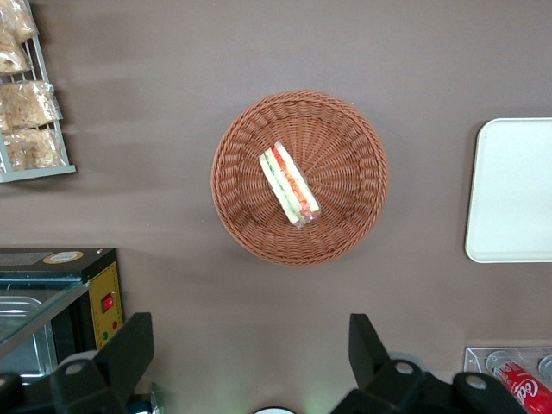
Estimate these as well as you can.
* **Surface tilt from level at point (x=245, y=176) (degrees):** 4
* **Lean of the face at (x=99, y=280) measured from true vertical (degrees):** 2
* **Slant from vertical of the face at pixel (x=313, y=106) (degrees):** 27
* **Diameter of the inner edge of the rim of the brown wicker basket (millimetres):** 275
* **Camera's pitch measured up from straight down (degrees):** 12
